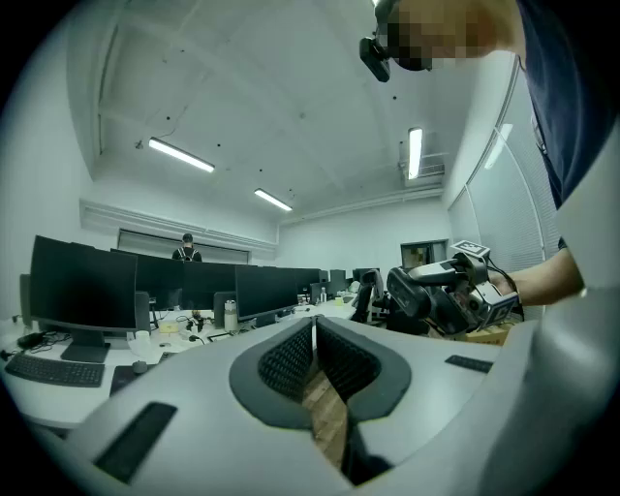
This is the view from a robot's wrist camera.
1. What's the extra depth of the surface at (390,167) beyond the surface at (297,376)?
2.98 m.
2. What depth does the camera see the surface at (244,250) at?
4.37 m.
3. how much behind the surface at (206,217) is the surface at (280,198)
1.19 m.
4. Please report the distance between the lens and the surface at (338,287).
2.22 m.
5. what is distance of the surface at (351,117) to the camera
1.96 m.
